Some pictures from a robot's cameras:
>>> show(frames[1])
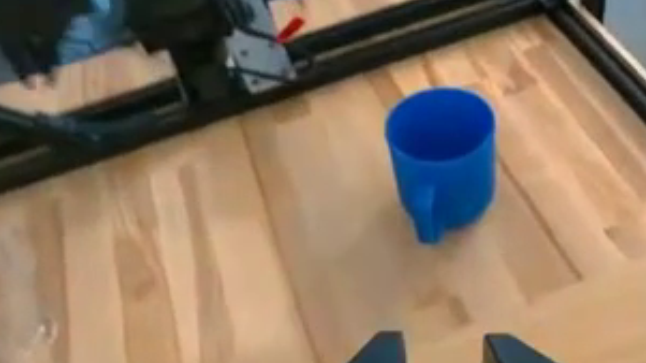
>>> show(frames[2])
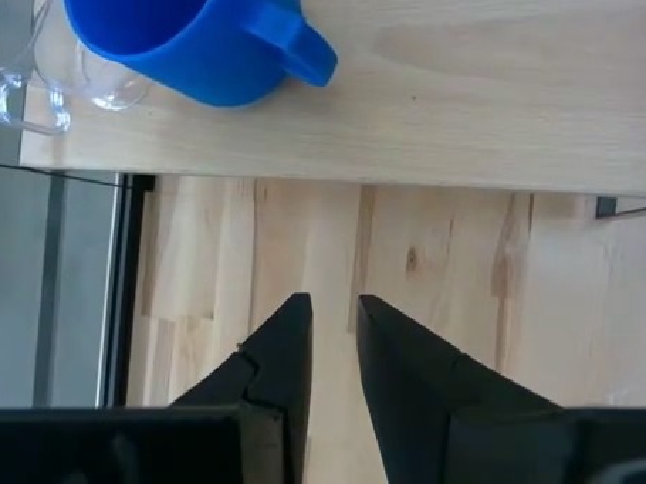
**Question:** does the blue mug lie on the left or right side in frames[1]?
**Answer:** Right.

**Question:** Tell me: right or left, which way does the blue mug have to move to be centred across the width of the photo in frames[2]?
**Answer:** Right.

